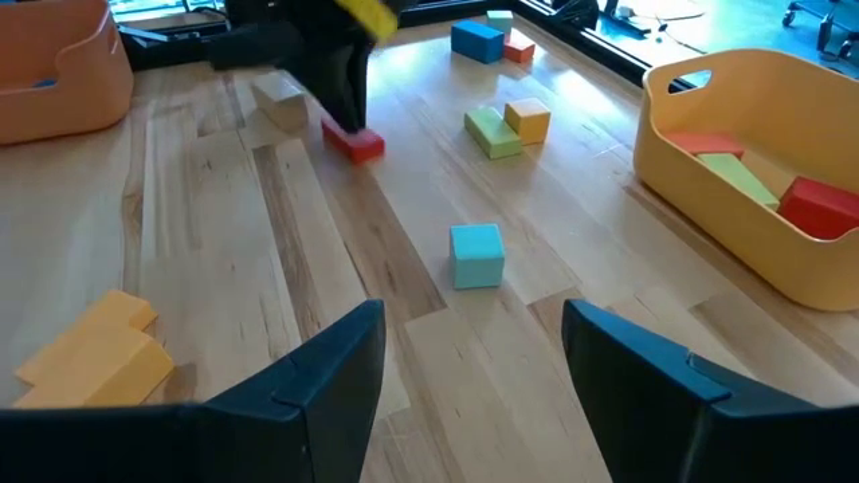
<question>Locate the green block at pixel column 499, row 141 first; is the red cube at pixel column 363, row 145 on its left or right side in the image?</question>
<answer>left</answer>
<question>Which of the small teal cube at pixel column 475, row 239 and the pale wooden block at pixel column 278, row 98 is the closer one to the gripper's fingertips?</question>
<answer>the small teal cube</answer>
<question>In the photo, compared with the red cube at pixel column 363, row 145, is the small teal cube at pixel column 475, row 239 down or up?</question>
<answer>down</answer>
